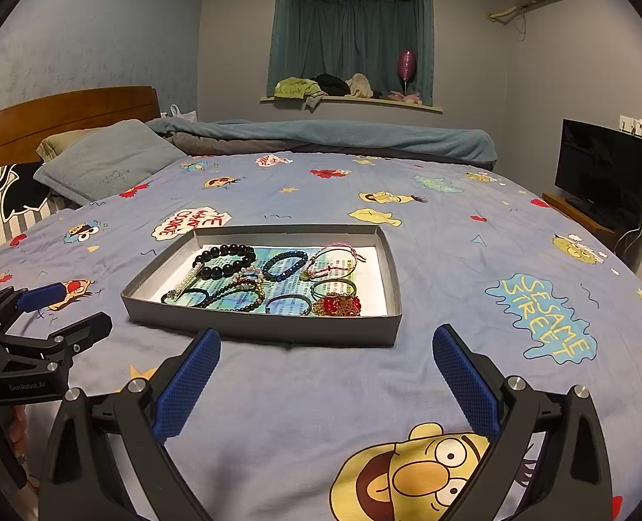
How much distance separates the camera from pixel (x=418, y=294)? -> It's roughly 28.6 cm from the lens.
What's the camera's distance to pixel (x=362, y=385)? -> I'd say 18.4 cm.
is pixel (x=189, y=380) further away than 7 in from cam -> nope
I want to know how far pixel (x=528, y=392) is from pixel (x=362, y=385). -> Roughly 14.4 cm.
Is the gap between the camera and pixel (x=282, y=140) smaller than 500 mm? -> nope
